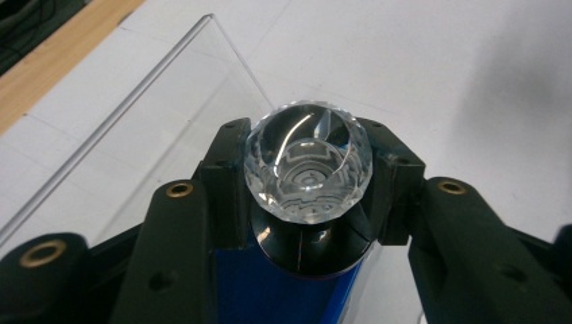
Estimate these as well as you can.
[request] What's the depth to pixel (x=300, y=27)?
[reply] 10.6 inches
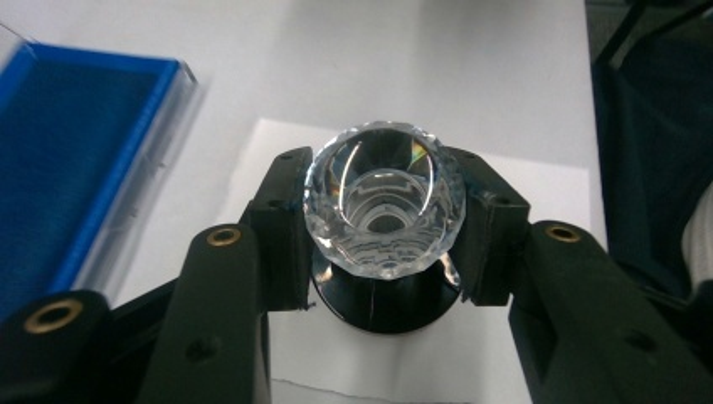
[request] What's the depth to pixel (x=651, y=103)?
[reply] 8.7 inches
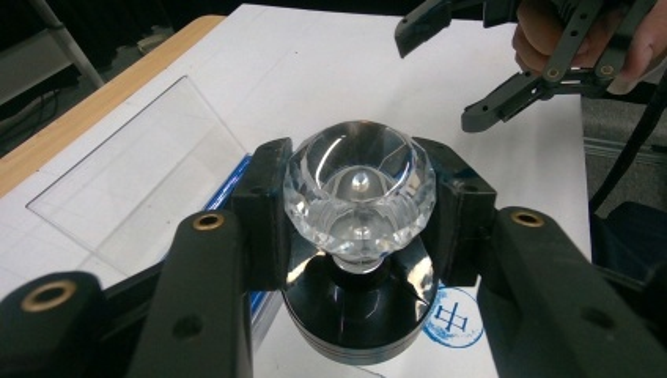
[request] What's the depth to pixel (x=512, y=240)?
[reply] 2.7 inches
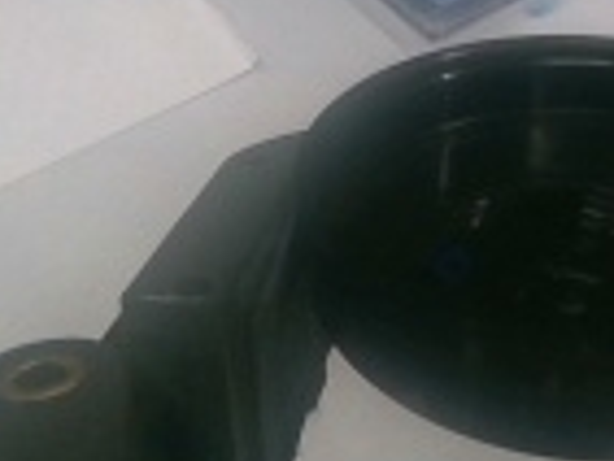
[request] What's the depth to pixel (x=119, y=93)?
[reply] 8.4 inches
